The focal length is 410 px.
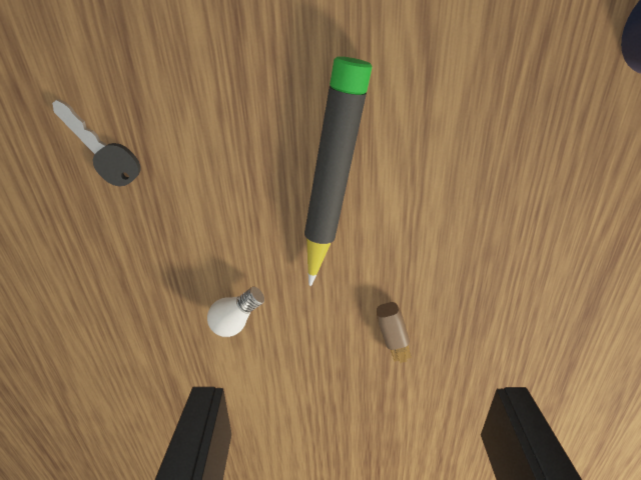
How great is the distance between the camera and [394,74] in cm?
19.0

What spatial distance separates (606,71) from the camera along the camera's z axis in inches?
7.52

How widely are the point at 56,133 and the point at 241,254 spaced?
11.0 centimetres

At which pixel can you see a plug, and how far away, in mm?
[394, 331], 255 mm

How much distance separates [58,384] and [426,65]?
0.318 meters

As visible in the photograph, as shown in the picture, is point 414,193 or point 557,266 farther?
point 557,266

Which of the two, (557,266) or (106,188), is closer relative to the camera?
(106,188)

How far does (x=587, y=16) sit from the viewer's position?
179mm

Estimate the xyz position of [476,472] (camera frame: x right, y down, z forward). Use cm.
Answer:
(13.8, 20.6, 36.6)

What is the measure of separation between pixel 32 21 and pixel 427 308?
0.824 ft

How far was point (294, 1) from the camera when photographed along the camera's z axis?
0.572ft

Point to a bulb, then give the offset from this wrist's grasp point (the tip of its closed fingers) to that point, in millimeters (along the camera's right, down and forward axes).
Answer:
(233,312), offset (-60, -1, 136)

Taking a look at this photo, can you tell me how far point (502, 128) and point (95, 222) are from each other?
0.721ft

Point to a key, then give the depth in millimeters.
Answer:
(105, 154), 204 millimeters

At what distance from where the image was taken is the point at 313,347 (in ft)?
0.924

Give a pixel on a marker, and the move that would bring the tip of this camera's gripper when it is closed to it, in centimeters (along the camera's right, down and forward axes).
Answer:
(335,155), offset (-0.3, -8.3, 8.8)

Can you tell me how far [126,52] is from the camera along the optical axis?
0.184 meters

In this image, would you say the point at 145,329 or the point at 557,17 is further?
the point at 145,329

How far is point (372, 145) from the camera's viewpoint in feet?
0.681

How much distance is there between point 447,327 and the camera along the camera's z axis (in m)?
0.274

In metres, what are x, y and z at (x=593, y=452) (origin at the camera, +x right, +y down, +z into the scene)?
(0.232, 0.181, 0.352)
